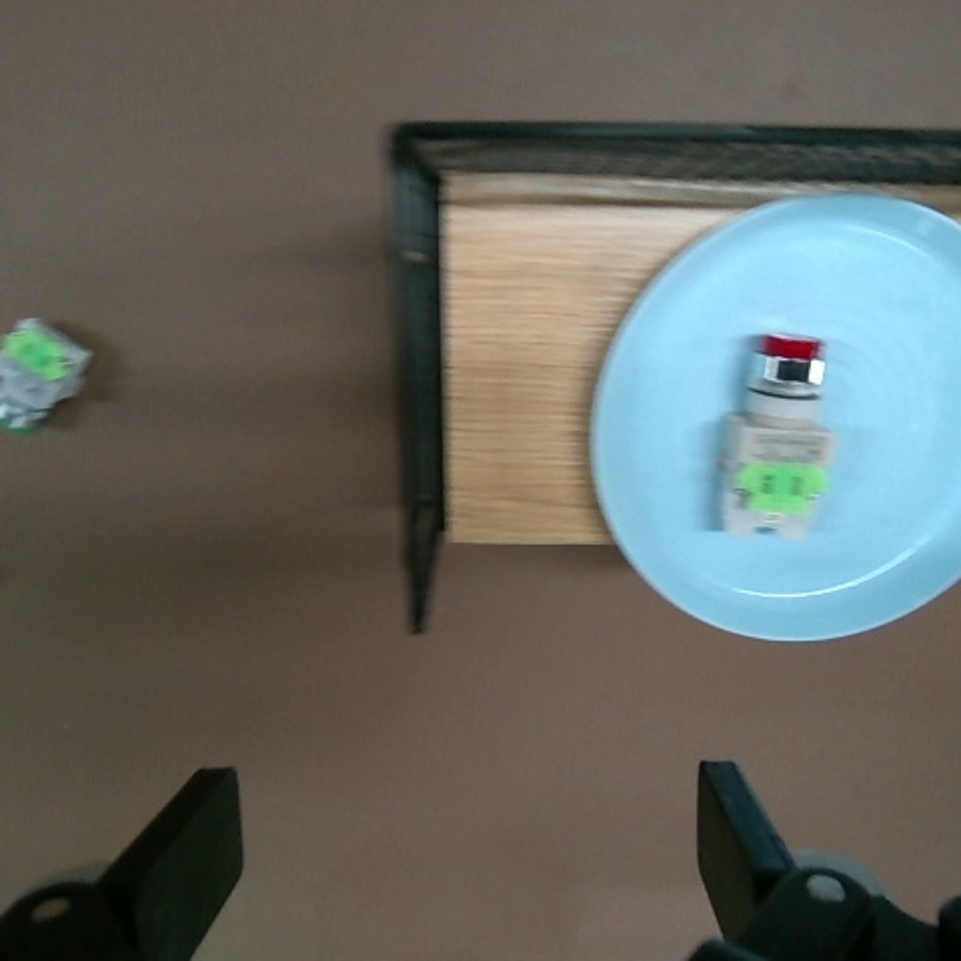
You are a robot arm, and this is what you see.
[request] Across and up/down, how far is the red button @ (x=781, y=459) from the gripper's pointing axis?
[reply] Right 0.110 metres and up 0.062 metres.
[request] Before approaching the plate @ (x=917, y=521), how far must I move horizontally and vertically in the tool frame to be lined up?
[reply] Right 0.183 metres and up 0.033 metres.
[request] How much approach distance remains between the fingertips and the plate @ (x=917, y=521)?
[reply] Approximately 0.177 metres.
